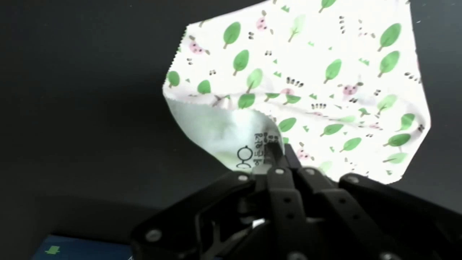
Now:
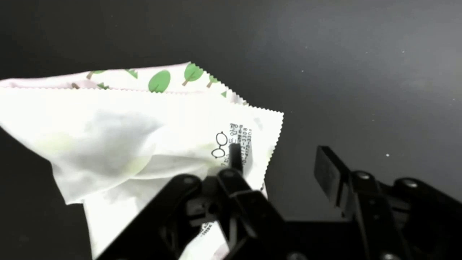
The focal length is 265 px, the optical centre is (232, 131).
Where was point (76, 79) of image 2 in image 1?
[265, 7]
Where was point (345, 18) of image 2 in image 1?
out of view
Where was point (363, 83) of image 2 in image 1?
out of view
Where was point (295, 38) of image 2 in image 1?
out of view
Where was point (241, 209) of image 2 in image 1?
on the gripper
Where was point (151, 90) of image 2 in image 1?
[324, 6]
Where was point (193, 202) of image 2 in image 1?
on the gripper
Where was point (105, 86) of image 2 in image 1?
[288, 9]
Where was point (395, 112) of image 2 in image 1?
out of view
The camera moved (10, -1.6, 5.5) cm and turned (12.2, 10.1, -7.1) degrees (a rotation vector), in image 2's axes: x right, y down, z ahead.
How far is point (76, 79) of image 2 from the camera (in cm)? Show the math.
Same point in image 1: (265, 7)
Lens distortion: small
Corrected for the turn = (265, 7) rotated by (-12.2, -10.1, 7.1) degrees = (228, 73)
Disparity in x = 228 − 76 = 152 px
Pixels from centre = 228 − 232 = -4 px
Depth = (focal length × move right − pixels from centre × move ahead) ÷ disparity = (265 × 10 − (-4) × 5.5) ÷ 152 = (2650 − (-22)) ÷ 152 = 2672 ÷ 152 = 17.6 cm
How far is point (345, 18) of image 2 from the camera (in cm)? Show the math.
Same point in image 1: out of view, so can't triangulate
Estimated depth ≈ 20.0 cm
